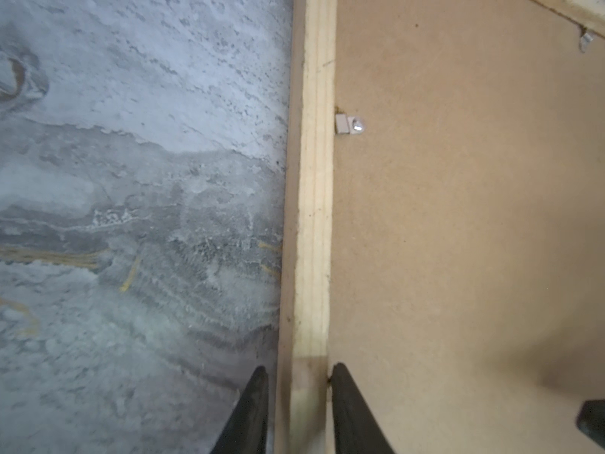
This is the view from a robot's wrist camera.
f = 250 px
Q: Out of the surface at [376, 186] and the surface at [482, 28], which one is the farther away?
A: the surface at [482, 28]
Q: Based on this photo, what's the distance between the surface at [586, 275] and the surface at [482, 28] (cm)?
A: about 15.0 centimeters
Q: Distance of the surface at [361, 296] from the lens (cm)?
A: about 11.3 centimeters
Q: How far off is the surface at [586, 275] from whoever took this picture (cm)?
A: about 15.5 centimeters
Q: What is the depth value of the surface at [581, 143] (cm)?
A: about 16.5 centimeters
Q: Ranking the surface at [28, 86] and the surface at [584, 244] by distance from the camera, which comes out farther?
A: the surface at [584, 244]
